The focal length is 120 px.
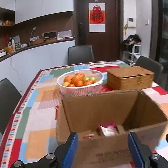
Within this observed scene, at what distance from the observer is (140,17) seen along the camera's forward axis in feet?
6.01

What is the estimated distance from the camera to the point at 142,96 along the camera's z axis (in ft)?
0.98

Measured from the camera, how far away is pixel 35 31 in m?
1.95

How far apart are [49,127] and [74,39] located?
74.87 inches

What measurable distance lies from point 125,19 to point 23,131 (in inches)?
97.85

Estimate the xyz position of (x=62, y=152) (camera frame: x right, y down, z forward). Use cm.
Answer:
(-1.9, 5.3, 8.0)

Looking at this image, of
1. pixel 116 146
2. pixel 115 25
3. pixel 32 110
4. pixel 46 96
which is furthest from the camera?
pixel 115 25

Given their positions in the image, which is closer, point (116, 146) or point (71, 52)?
point (116, 146)

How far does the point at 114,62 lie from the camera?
3.874 feet

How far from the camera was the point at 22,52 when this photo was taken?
172.6 centimetres

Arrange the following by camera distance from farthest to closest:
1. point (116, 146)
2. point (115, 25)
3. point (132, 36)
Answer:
point (115, 25) → point (132, 36) → point (116, 146)

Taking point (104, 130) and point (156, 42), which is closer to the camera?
point (104, 130)

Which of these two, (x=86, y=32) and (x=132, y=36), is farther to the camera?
(x=86, y=32)

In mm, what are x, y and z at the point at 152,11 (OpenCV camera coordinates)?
(1043, -1281, 1432)

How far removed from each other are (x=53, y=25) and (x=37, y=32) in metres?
0.32

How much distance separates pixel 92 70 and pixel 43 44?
1.45m

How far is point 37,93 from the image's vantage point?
698 millimetres

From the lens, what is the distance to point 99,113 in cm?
33.6

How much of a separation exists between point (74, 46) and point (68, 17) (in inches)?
28.58

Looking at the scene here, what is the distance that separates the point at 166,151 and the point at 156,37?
1927 mm

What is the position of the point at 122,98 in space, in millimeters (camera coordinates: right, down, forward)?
(111, 42, 320)

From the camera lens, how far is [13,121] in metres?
0.46

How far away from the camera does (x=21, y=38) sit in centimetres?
195.8
